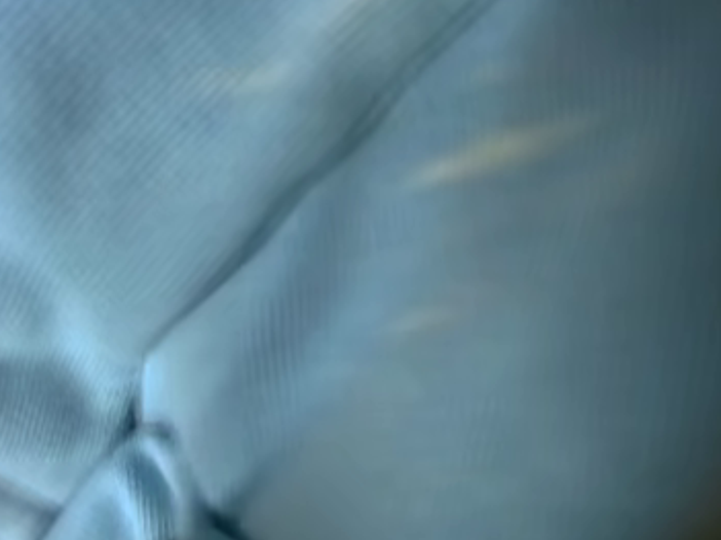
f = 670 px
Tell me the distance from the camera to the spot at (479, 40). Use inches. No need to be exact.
3in.
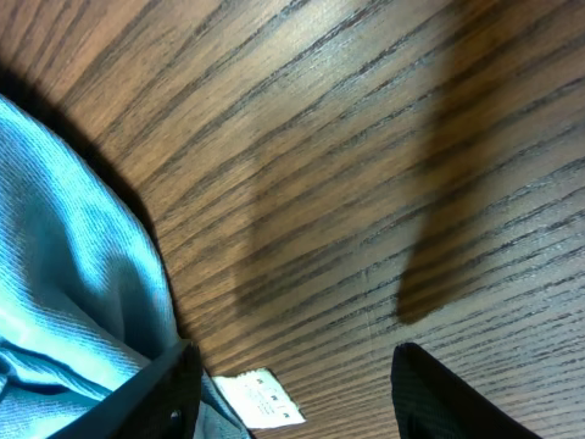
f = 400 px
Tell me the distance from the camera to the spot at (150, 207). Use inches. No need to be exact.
4in.
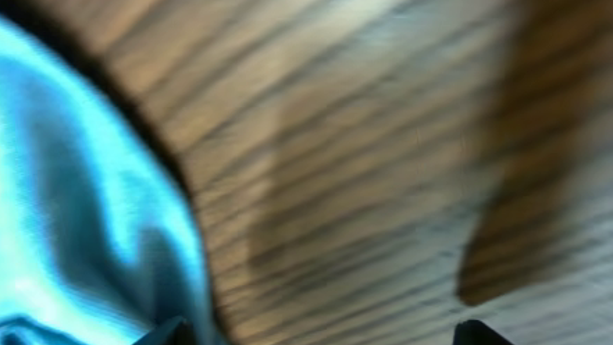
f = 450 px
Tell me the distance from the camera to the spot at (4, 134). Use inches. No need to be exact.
4in.
